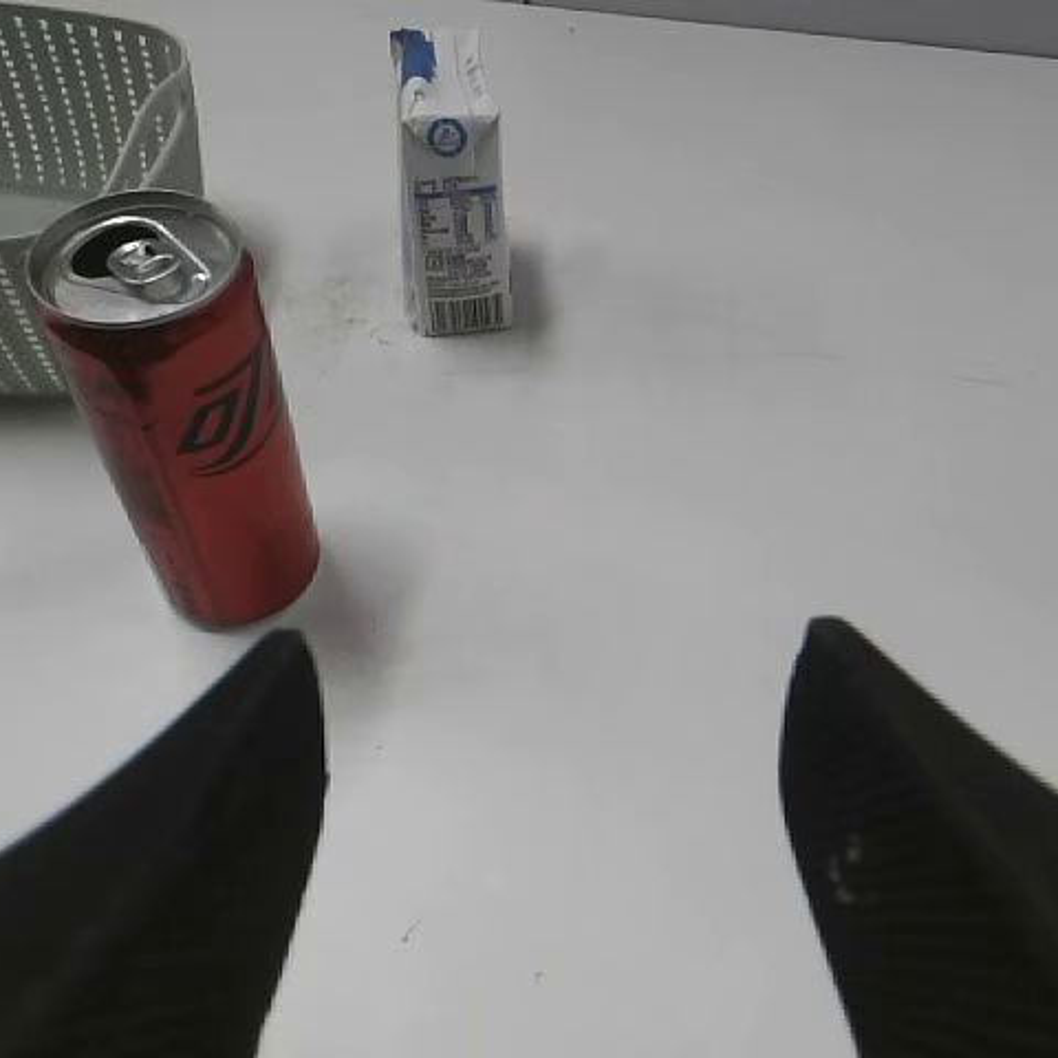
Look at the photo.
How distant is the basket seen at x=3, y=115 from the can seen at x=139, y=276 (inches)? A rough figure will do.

About 11 inches.

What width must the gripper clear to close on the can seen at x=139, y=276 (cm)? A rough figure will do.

Just about 5 centimeters.

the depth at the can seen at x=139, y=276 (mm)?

280 millimeters from the camera.

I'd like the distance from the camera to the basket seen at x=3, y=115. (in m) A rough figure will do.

Somewhere near 0.50 meters.

